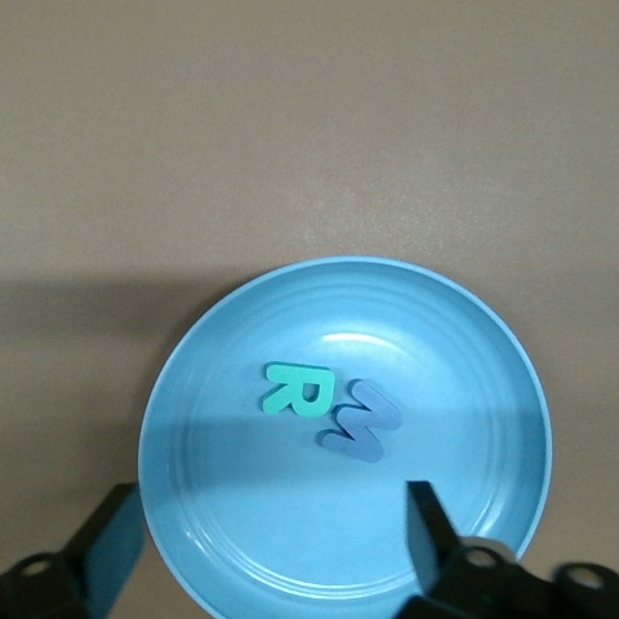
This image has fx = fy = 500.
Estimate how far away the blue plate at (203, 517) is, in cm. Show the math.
Real size ≈ 19.5 cm
Edges: (141, 437), (551, 437)
Apparent size = 551 - 141 = 410 px
Depth = focal length × real size / apparent size = 500 × 19.5 / 410 = 23.8 cm
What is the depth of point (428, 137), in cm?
25.1
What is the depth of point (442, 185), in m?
0.25
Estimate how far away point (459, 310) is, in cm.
24.2
